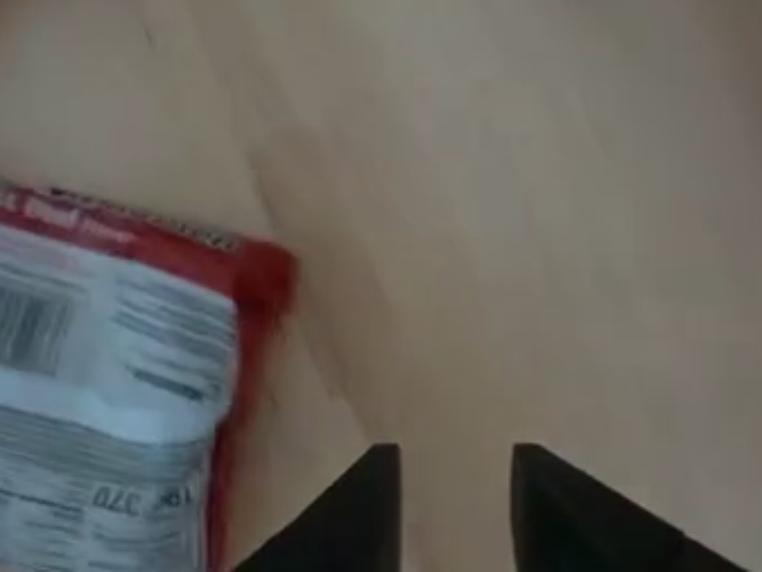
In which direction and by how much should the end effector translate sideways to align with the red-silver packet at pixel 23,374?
left: 11.0 centimeters
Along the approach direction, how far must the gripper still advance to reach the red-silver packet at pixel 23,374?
about 8.3 centimeters
